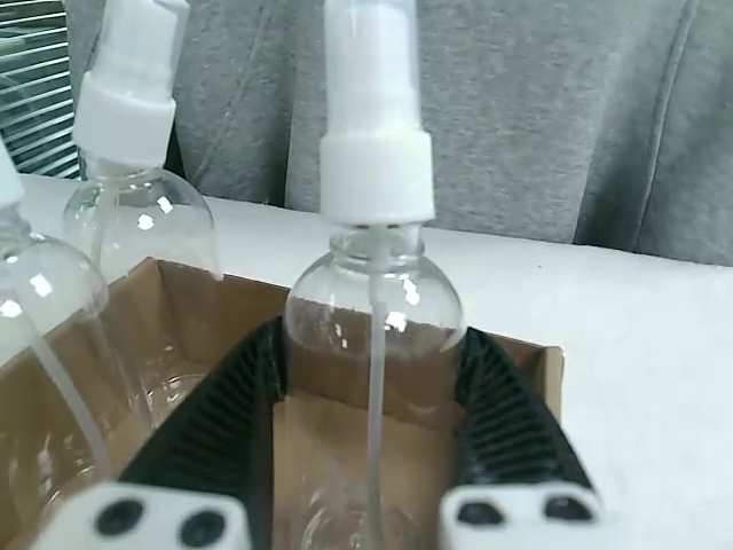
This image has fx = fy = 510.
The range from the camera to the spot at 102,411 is 17 cm.
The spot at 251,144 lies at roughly 33 cm from the camera.
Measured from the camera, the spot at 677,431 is 21 cm away.
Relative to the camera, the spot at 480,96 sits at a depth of 26 cm.
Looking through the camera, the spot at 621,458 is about 20 cm away.
